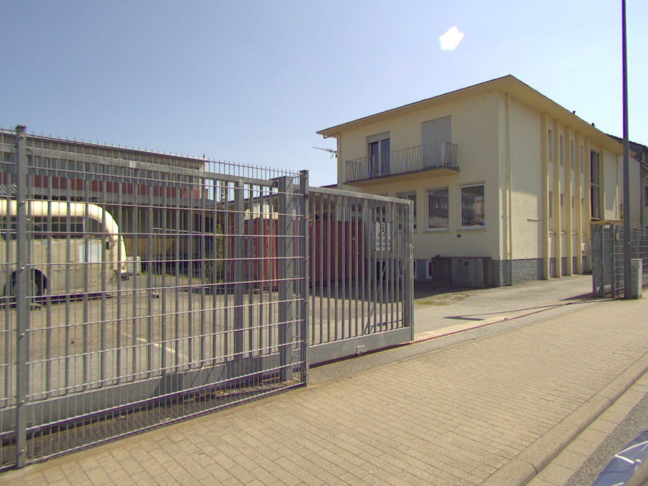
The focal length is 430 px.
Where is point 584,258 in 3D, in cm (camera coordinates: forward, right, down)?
(2329, 1303, 73)

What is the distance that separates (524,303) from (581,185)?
14587 millimetres

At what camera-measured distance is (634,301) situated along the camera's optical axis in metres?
12.1

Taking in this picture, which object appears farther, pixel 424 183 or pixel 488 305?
pixel 424 183

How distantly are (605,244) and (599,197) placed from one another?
14.9 m

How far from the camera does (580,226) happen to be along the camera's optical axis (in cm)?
2339

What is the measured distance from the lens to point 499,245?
16.8m

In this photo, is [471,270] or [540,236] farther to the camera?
[540,236]

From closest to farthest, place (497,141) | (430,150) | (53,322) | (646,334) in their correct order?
1. (646,334)
2. (53,322)
3. (497,141)
4. (430,150)

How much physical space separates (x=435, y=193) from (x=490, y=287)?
727 centimetres

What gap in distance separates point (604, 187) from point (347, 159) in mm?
16270

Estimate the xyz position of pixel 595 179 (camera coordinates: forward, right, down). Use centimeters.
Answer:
(2622, 1527, -345)

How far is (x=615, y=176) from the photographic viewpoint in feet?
93.2

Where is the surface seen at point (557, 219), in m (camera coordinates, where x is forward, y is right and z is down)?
(21.08, 10.63, -1.04)

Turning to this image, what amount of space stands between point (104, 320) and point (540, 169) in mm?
18256

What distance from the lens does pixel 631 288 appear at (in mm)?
12976

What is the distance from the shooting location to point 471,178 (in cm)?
1749

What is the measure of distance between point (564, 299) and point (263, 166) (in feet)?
37.6

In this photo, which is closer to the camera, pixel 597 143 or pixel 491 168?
pixel 491 168

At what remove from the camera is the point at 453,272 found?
677 inches

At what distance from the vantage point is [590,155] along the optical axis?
24.5m

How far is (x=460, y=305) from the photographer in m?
12.1

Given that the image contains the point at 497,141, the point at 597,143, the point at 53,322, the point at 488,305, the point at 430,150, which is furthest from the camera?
the point at 597,143
